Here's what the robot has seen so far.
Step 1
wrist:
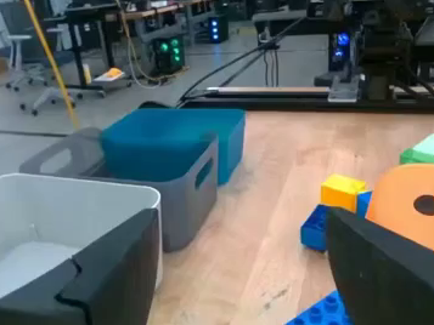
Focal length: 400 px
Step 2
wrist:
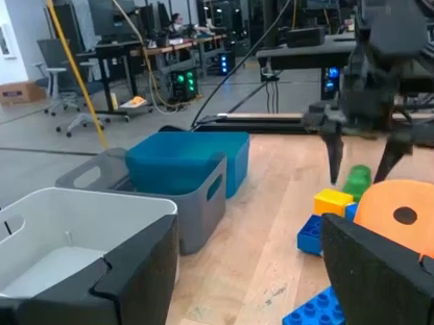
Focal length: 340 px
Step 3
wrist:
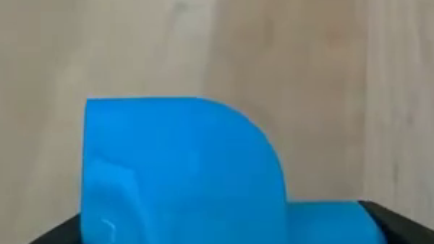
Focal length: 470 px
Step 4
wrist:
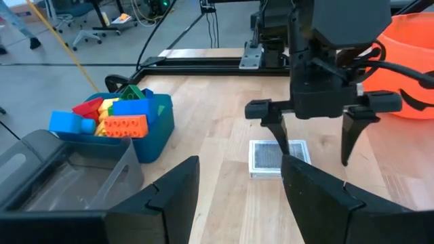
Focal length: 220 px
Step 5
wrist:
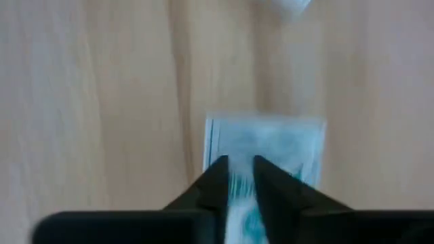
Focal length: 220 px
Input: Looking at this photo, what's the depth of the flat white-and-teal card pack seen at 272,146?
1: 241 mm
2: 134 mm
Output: 2
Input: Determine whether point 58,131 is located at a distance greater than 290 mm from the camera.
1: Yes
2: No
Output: 2
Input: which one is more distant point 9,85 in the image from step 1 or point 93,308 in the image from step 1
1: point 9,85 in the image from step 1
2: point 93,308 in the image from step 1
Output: 1
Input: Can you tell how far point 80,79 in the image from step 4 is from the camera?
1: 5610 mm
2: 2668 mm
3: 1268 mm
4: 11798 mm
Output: 2
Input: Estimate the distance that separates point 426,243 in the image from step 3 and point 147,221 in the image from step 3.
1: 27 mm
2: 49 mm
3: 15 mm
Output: 2
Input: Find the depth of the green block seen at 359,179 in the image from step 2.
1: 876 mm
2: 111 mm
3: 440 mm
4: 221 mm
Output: 3
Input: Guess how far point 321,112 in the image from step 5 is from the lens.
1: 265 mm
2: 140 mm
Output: 2
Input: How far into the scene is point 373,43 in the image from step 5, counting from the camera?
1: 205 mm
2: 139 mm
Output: 2
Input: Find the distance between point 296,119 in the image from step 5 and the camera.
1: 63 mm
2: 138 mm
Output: 2
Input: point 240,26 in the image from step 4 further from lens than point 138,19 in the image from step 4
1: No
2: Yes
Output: 1
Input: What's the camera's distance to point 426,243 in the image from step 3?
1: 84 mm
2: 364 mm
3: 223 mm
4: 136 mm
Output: 1
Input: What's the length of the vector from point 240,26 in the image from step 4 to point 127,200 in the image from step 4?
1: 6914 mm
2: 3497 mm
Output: 2
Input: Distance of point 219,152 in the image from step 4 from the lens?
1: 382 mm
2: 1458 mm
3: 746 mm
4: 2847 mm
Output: 1
